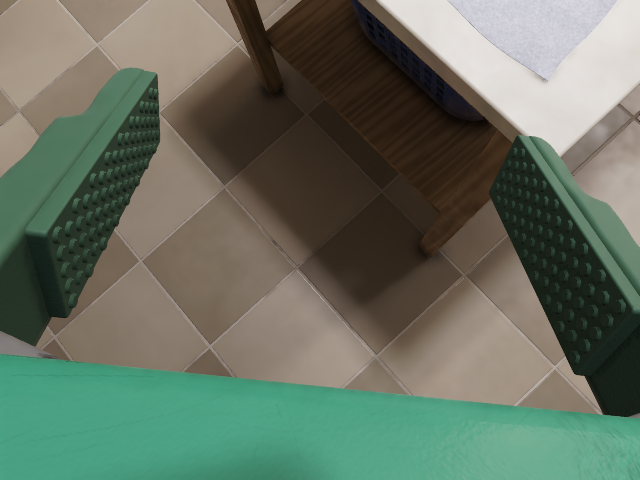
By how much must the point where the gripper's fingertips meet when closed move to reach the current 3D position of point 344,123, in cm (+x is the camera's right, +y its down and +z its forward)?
(6.1, -28.6, 114.3)

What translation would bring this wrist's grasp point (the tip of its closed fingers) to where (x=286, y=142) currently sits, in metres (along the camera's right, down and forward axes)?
(-0.097, -0.235, 1.149)

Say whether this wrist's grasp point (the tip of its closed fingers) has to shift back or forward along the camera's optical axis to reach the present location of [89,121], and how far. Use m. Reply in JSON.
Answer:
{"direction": "back", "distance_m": 0.040}

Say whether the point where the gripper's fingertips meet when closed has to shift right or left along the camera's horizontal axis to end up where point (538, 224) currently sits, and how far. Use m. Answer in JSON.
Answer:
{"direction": "right", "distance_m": 0.052}

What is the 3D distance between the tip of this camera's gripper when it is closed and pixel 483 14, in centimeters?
38.0

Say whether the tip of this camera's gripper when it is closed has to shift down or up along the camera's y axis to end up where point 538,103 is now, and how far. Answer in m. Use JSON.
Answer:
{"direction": "up", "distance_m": 0.092}

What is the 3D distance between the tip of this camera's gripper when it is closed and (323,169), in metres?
1.137

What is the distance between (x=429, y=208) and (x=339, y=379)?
0.490m

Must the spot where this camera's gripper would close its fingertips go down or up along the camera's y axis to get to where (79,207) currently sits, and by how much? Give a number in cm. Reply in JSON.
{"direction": "down", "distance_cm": 2.5}

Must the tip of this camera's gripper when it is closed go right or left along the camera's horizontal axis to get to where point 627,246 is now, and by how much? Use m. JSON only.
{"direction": "right", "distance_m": 0.062}

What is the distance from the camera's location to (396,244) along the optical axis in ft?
3.991

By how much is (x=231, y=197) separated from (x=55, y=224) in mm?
1220

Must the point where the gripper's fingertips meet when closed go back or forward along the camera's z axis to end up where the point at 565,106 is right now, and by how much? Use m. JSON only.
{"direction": "forward", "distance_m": 0.279}

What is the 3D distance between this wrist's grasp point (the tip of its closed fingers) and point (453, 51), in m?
0.351

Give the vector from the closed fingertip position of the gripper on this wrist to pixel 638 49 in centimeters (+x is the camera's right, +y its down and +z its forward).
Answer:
(28.0, -14.0, 28.1)

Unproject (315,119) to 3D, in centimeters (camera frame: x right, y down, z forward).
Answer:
(-1.2, -33.0, 129.6)

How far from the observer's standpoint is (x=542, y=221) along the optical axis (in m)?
0.122

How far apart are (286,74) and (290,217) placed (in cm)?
41.1

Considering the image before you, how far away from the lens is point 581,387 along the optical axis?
111.8 cm

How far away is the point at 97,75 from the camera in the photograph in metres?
1.382
